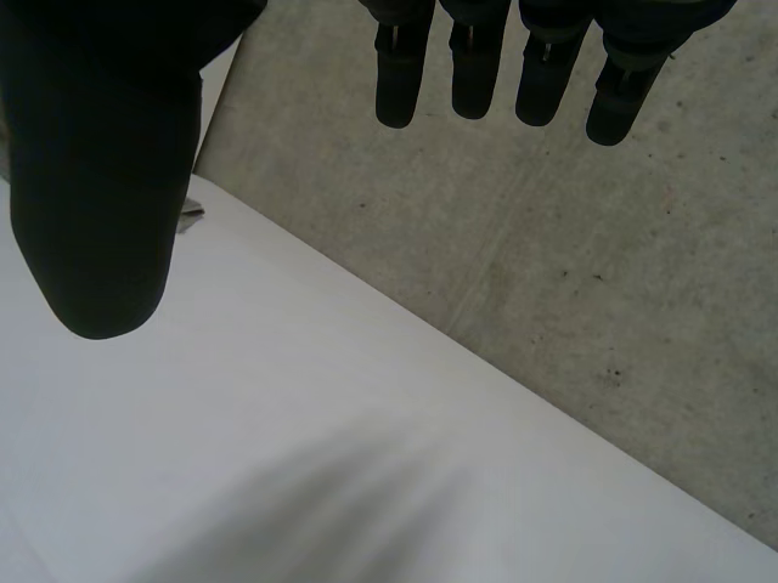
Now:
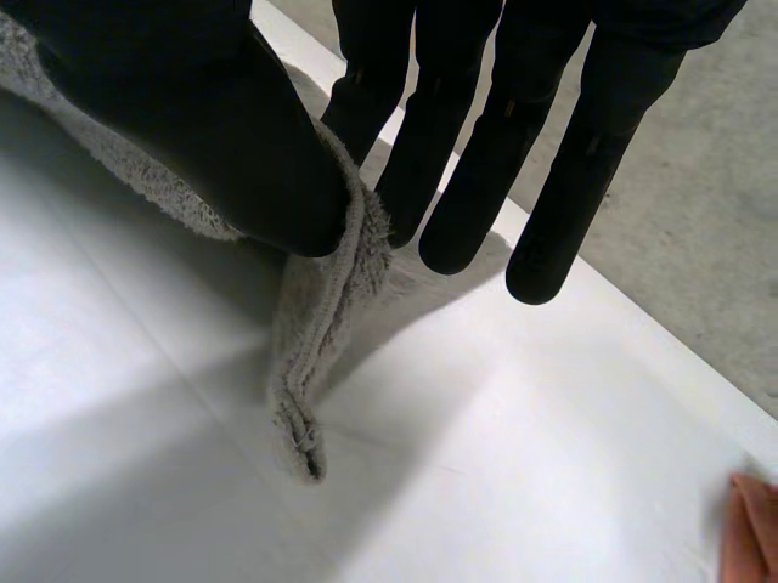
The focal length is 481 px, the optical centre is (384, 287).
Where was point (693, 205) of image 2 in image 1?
[706, 379]
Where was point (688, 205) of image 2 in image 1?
[701, 379]
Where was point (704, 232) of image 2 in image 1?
[725, 404]
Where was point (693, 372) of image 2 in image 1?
[772, 576]
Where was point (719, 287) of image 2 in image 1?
[757, 460]
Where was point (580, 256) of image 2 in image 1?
[603, 437]
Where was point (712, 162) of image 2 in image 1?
[714, 336]
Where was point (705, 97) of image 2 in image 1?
[690, 278]
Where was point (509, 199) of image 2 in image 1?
[519, 384]
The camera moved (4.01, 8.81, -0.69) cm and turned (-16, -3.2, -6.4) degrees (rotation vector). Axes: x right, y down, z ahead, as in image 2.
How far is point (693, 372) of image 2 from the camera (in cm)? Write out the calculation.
In image 1: (772, 576)
Lens distortion: small
Without the rotation = (772, 576) rotated by (16, 3.2, 6.4) degrees = (740, 461)
Parallax in y = 461 − 372 = 89 px
Pixels from centre = 461 − 287 = 174 px
Depth = (focal length × move down − pixels from centre × move ahead) ÷ parallax = (481 × 8.81 − 174 × (-0.69)) ÷ 89 = (4237.61 − (-120.06)) ÷ 89 = 4357.67 ÷ 89 = 49.0 cm
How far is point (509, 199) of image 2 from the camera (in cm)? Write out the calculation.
In image 1: (519, 384)
Lens distortion: small
Without the rotation = (519, 384) rotated by (16, 3.2, 6.4) degrees = (541, 265)
Parallax in y = 265 − 199 = 66 px
Pixels from centre = 265 − 287 = -22 px
Depth = (focal length × move down − pixels from centre × move ahead) ÷ parallax = (481 × 8.81 − (-22) × (-0.69)) ÷ 66 = (4237.61 − 15.18) ÷ 66 = 4222.43 ÷ 66 = 64.0 cm
